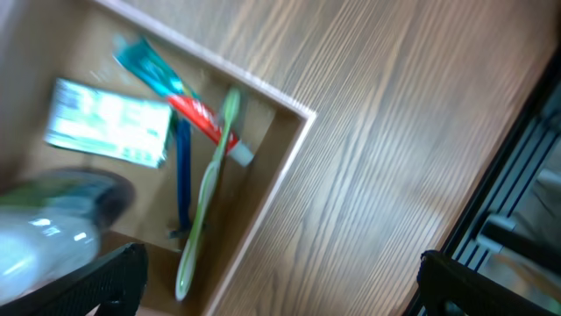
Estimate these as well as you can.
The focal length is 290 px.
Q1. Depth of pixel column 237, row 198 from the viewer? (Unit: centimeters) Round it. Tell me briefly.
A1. The depth at pixel column 237, row 198 is 29 centimetres.

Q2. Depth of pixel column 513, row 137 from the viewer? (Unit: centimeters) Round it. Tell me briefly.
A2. The depth at pixel column 513, row 137 is 37 centimetres.

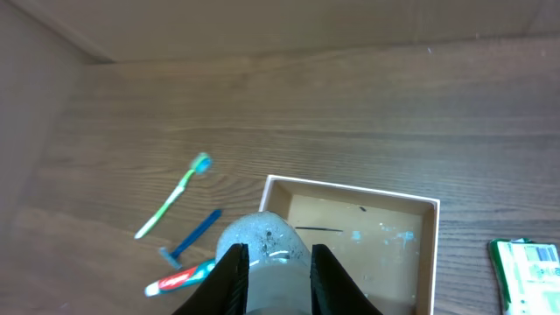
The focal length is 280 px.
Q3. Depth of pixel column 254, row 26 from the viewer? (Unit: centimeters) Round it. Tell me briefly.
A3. The depth at pixel column 254, row 26 is 49 centimetres.

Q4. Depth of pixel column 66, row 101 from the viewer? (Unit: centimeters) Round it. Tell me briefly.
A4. The depth at pixel column 66, row 101 is 72 centimetres.

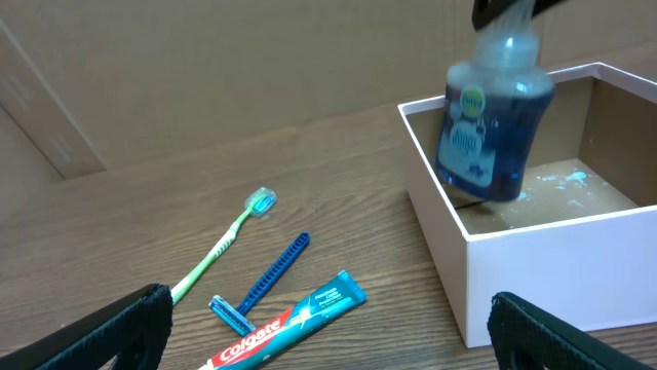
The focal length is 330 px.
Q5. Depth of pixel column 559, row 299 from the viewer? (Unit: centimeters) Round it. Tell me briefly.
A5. The depth at pixel column 559, row 299 is 20 centimetres.

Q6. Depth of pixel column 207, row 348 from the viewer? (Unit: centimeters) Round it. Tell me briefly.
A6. The depth at pixel column 207, row 348 is 27 centimetres.

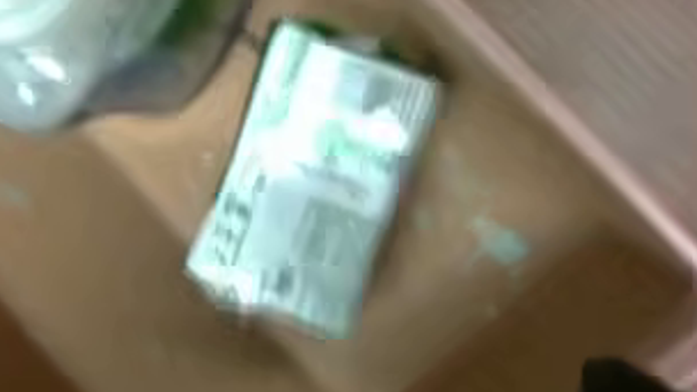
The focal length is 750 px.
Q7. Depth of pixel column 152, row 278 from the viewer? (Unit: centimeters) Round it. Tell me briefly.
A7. The depth at pixel column 152, row 278 is 28 centimetres.

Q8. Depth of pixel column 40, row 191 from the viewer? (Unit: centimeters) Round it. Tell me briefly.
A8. The depth at pixel column 40, row 191 is 27 centimetres.

